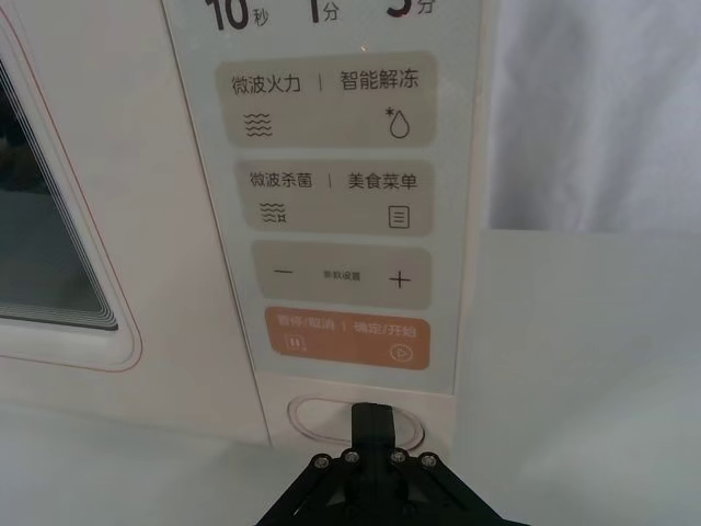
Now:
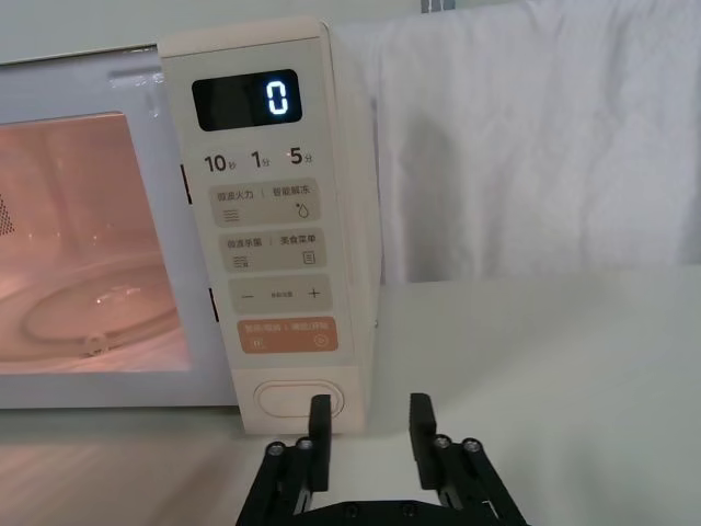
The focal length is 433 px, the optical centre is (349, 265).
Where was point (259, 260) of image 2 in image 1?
[305, 213]
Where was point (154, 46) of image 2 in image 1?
out of view
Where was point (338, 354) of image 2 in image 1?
[428, 375]
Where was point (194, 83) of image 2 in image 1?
out of view
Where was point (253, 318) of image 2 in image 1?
[291, 305]
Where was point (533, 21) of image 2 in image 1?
out of view
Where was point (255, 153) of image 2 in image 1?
out of view
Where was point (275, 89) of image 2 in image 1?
out of view
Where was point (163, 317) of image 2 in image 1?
hidden
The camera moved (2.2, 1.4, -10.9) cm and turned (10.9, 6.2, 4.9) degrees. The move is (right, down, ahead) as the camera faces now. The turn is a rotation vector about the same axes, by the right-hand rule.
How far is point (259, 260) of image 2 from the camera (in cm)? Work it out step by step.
Match in image 1: (305, 213)
Lens distortion: small
Without the rotation = (305, 213) rotated by (-10.9, -6.2, -4.9) degrees = (256, 302)
Parallax in y = 302 - 260 = 42 px
Pixels from centre = 302 - 265 = 37 px
Depth = (focal length * move down - pixels from centre * move ahead) / parallax = (433 * 1.4 - 37 * (-10.9)) / 42 = (606.2 - (-403.3)) / 42 = 1009.5 / 42 = 24.0 cm
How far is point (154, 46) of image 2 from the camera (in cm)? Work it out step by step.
Match in image 1: out of view, so can't triangulate
Estimated depth ~ 20.5 cm
